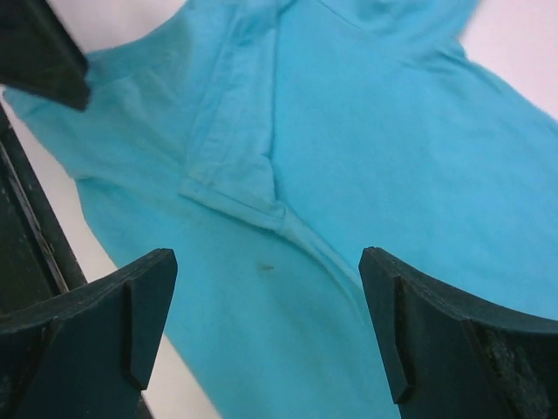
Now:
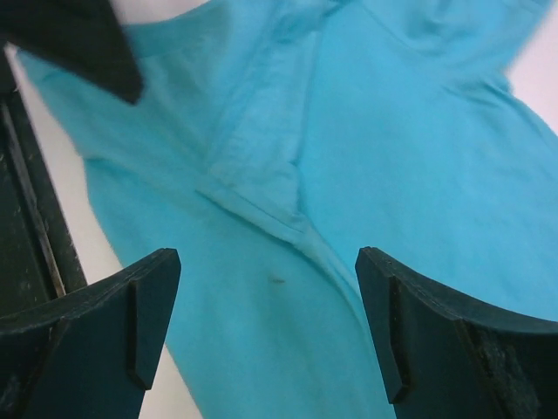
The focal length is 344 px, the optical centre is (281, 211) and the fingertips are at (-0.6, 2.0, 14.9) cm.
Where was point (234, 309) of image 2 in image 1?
[229, 299]
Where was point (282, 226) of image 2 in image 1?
[262, 215]
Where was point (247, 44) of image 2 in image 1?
[209, 52]
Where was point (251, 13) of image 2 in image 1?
[210, 22]
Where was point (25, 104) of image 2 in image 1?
[18, 138]
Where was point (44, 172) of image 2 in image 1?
[43, 199]
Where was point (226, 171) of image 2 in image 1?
[205, 172]
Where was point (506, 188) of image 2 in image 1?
[474, 150]
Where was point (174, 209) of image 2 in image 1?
[162, 215]
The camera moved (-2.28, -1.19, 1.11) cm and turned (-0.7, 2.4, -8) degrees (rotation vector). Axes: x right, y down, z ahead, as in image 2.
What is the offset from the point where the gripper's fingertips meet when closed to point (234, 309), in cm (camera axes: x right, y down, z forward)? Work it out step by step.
In image 1: (229, 299)
Lens distortion: small
With the camera's turn undone = (229, 299) rotated by (0.7, -2.4, 8) degrees = (203, 286)
Parallax in x = 203 − 234 = -31 px
Pixels from centre = 203 − 281 = -78 px
Depth = (focal length × move right − pixels from centre × move ahead) / parallax = (344 × (-2.28) − (-78) × 1.11) / (-31) = (-784.32 − (-86.58)) / (-31) = -697.74 / (-31) = 22.5 cm
Right of the camera = (x − centre x) × depth / focal length = (234 − 281) × 22.5 / 344 = -3.1 cm
Down from the camera = (y − centre y) × depth / focal length = (309 − 211) × 22.5 / 344 = 6.4 cm
From the fingertips = (right, down, depth) − fingertips = (-3.1, 6.4, 22.5) − (-0.6, 2.0, 14.9) = (-2.5, 4.4, 7.6) cm
Between the fingers? no
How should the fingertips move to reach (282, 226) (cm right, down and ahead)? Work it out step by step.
In image 1: (262, 215)
Lens distortion: small
With the camera's turn undone = (262, 215) rotated by (0.7, -2.4, 8) degrees = (247, 207)
Parallax in x = 247 − 282 = -35 px
Pixels from centre = 247 − 281 = -34 px
Depth = (focal length × move right − pixels from centre × move ahead) / parallax = (344 × (-2.28) − (-34) × 1.11) / (-35) = (-784.32 − (-37.74)) / (-35) = -746.58 / (-35) = 21.3 cm
Right of the camera = (x − centre x) × depth / focal length = (282 − 281) × 21.3 / 344 = 0.1 cm
Down from the camera = (y − centre y) × depth / focal length = (226 − 211) × 21.3 / 344 = 0.9 cm
From the fingertips = (right, down, depth) − fingertips = (0.1, 0.9, 21.3) − (-0.6, 2.0, 14.9) = (0.7, -1.1, 6.4) cm
Between the fingers? no
